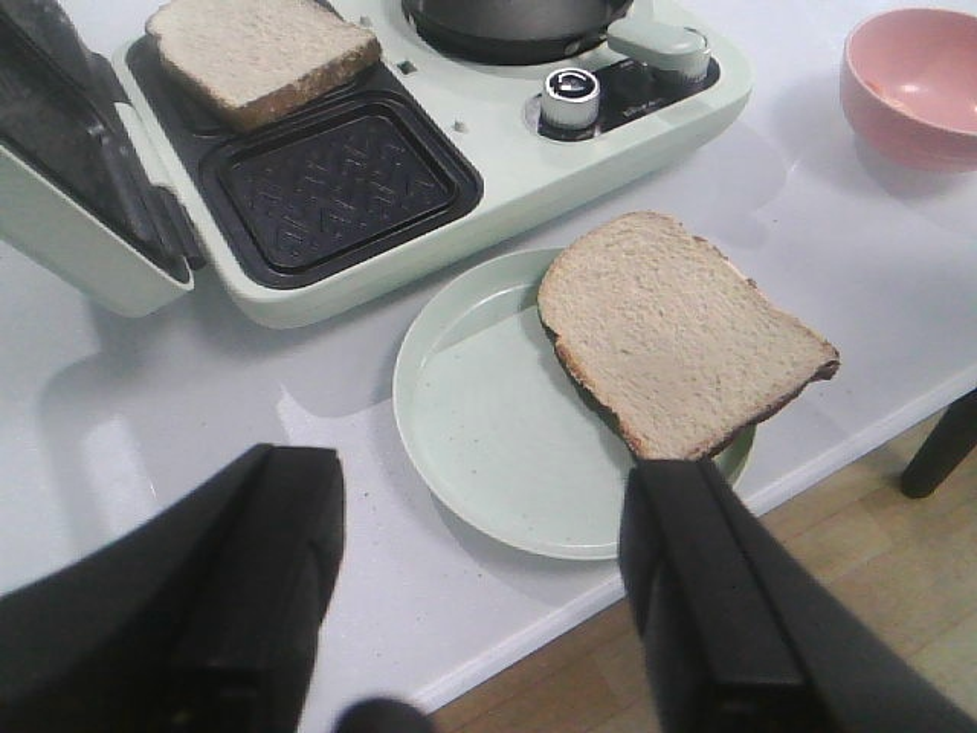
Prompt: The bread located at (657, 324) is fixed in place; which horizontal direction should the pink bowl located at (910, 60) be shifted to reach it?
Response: Left.

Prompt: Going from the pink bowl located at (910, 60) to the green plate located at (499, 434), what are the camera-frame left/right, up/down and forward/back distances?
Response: 29.0 cm to the left / 24.3 cm down / 14.3 cm back.

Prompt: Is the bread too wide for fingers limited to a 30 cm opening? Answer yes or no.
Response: No.

